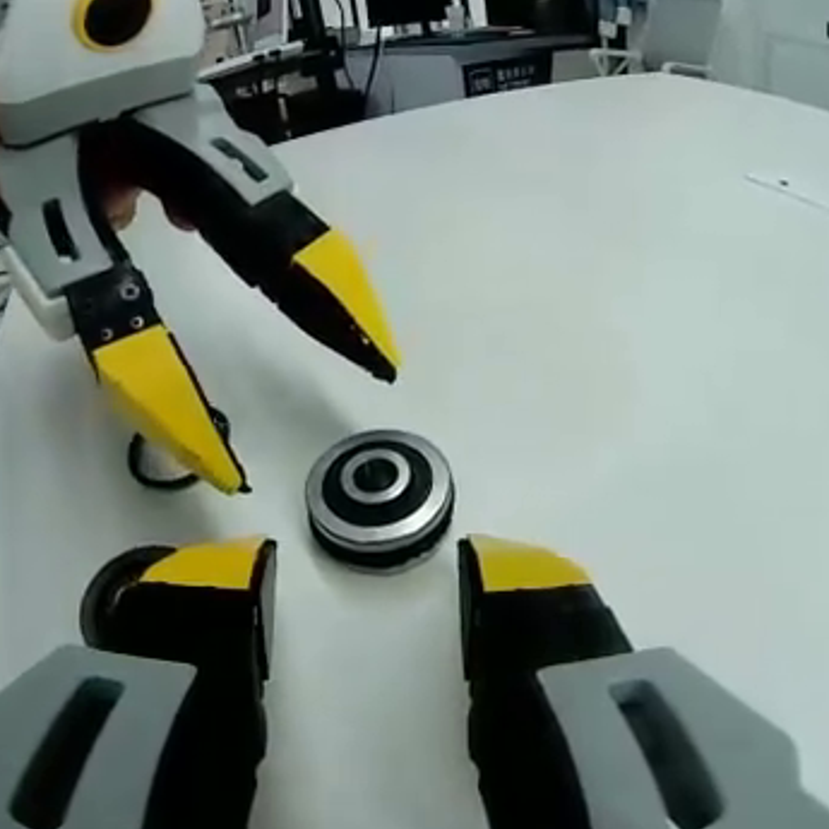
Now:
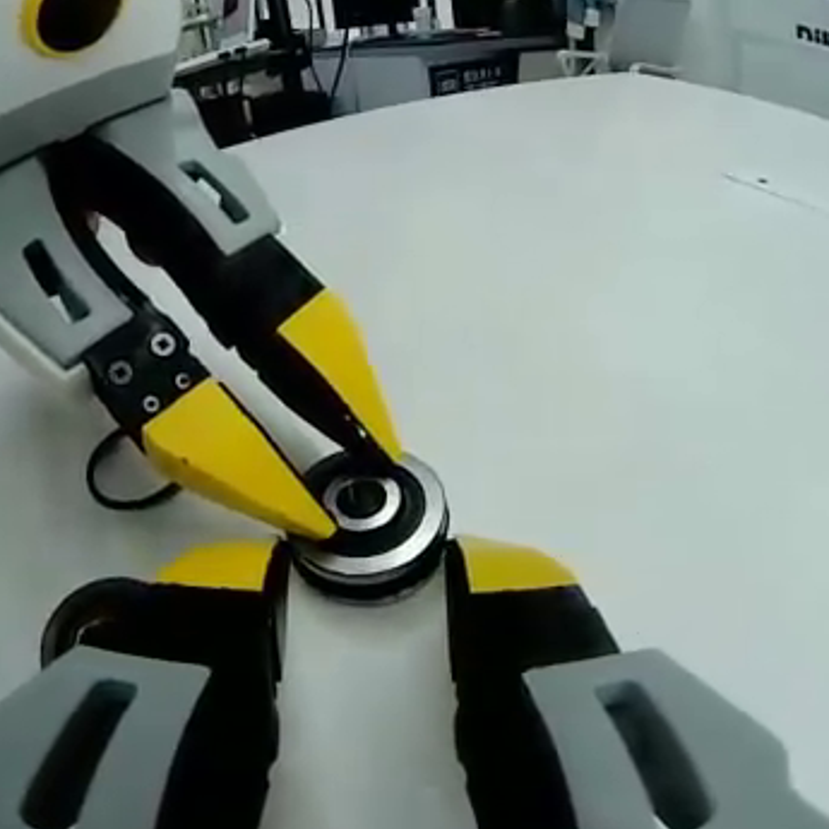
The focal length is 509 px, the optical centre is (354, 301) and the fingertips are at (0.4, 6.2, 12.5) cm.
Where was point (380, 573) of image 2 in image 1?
[388, 542]
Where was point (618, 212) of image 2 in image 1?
[639, 214]
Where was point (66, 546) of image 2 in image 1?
[105, 522]
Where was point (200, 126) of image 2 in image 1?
[223, 111]
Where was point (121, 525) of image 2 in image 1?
[159, 503]
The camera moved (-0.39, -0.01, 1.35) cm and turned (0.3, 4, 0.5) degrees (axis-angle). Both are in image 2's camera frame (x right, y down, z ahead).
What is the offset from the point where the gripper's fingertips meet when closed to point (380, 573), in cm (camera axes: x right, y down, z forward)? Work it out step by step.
Same point in image 1: (388, 542)
Lens distortion: too large to triangulate
Depth ≈ 10.8 cm
Right of the camera ≈ 0.6 cm
Down from the camera ≈ 6.4 cm
Offset = (right, down, depth) − fingertips = (0.6, 6.4, 10.8) − (0.4, 6.2, 12.5) = (0.2, 0.2, -1.7) cm
If I closed now, would that point be between the fingertips? yes
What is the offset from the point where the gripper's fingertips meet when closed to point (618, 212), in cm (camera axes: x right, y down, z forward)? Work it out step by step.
Same point in image 1: (639, 214)
Lens distortion: too large to triangulate
Depth ≈ 29.3 cm
Right of the camera ≈ 17.0 cm
Down from the camera ≈ -5.7 cm
Offset = (right, down, depth) − fingertips = (17.0, -5.7, 29.3) − (0.4, 6.2, 12.5) = (16.6, -11.9, 16.8) cm
If I closed now, would that point be between the fingertips? no
